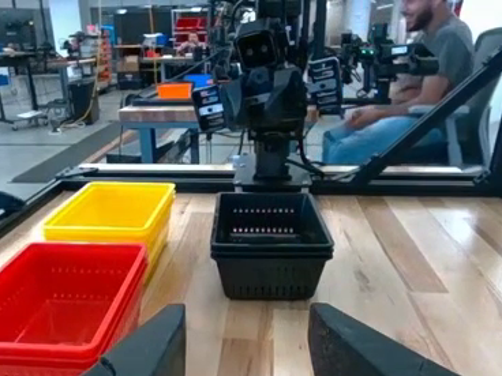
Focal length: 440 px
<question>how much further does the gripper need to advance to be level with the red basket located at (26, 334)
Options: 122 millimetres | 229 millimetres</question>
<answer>229 millimetres</answer>
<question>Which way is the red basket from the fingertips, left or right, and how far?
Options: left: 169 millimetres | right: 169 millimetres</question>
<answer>left: 169 millimetres</answer>
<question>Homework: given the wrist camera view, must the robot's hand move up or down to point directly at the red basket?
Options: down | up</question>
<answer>down</answer>
